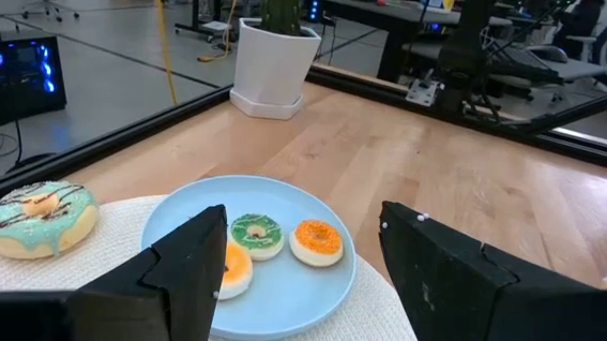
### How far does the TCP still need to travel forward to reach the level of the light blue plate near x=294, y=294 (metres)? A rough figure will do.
0.13 metres

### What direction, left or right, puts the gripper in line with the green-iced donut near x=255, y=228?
Left

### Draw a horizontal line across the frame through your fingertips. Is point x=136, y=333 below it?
Yes

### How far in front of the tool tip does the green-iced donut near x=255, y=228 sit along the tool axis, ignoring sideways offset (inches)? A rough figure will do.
7 inches

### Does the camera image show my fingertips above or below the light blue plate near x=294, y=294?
Above

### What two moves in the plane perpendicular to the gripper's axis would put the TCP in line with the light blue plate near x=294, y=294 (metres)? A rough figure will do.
Right: 0.01 metres and down: 0.15 metres

